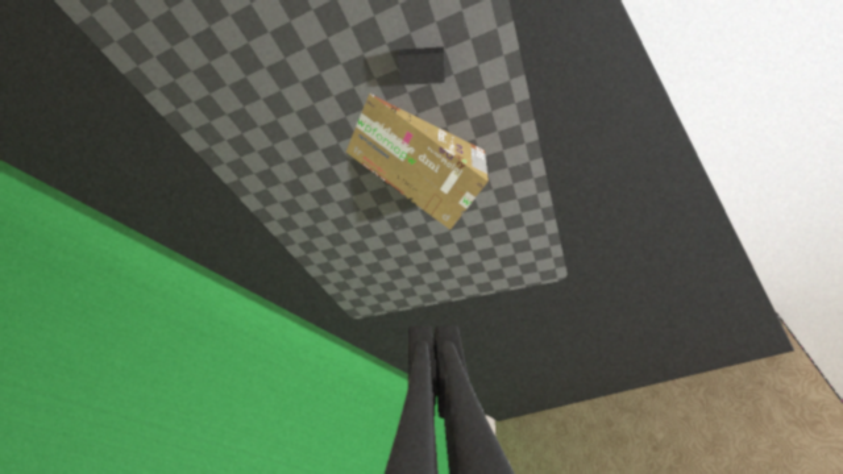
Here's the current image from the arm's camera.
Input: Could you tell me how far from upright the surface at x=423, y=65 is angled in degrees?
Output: 90
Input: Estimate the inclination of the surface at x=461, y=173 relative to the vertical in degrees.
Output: 67
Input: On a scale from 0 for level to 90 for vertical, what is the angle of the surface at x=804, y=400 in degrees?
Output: 90
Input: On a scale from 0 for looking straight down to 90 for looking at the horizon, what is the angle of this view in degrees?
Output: 45
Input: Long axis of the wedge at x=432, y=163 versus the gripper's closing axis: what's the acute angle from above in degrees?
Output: 24
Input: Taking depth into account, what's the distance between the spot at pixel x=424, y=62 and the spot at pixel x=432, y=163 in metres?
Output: 0.105
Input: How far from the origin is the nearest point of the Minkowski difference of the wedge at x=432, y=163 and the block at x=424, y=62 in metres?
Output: 0.032
